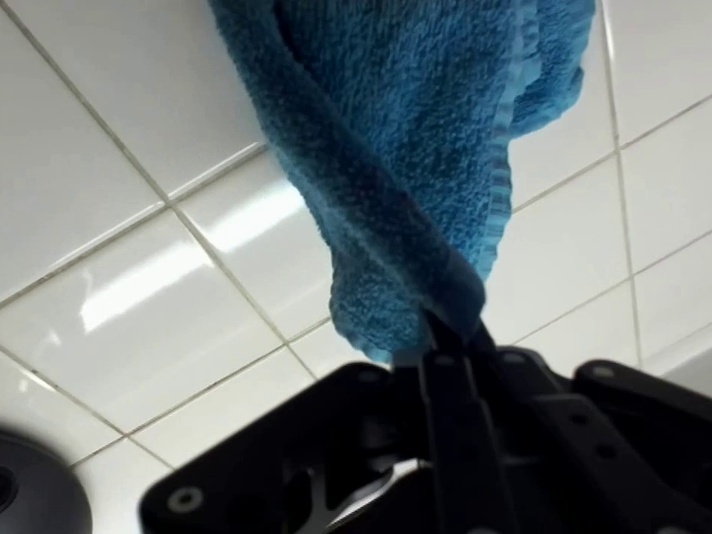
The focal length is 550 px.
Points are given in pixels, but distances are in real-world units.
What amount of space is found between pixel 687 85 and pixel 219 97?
0.26 m

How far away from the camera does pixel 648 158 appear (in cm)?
33.0

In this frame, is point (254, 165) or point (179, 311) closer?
point (254, 165)

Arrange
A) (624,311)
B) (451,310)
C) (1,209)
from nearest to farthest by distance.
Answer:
(451,310) < (1,209) < (624,311)

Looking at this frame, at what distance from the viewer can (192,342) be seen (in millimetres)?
305

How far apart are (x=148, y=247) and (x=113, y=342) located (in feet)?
0.21

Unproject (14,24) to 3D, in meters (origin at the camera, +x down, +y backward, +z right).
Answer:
(-0.088, -0.197, -0.123)

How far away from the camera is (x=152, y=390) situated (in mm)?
317

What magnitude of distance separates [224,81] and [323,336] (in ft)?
0.53

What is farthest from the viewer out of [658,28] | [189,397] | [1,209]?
[189,397]

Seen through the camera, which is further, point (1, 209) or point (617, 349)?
point (617, 349)

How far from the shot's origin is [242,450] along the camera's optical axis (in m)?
0.10

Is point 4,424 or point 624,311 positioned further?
point 624,311

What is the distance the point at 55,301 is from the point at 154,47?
0.438 feet

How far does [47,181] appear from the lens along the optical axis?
23.2cm

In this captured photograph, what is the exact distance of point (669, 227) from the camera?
0.37 metres

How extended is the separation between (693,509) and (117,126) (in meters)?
0.23

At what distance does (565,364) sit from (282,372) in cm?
23.2

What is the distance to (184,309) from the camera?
0.29m

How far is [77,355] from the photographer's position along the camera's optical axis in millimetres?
287

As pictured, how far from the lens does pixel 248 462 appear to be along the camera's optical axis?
0.305 feet

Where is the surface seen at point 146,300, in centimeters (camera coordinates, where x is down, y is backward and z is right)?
(1.7, -28.1, -10.8)

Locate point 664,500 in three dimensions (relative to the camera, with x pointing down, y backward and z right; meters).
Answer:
(0.033, -0.076, 0.043)
